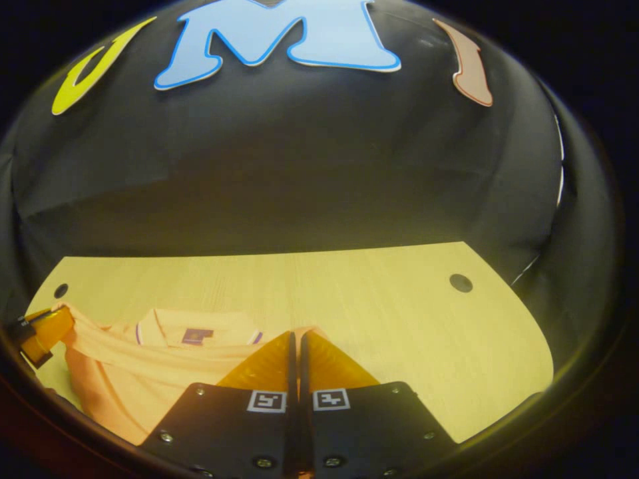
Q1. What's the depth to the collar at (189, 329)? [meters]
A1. 0.214 m.

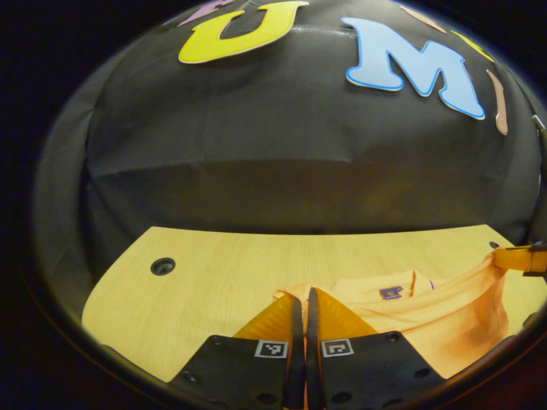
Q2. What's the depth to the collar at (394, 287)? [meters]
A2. 0.226 m.

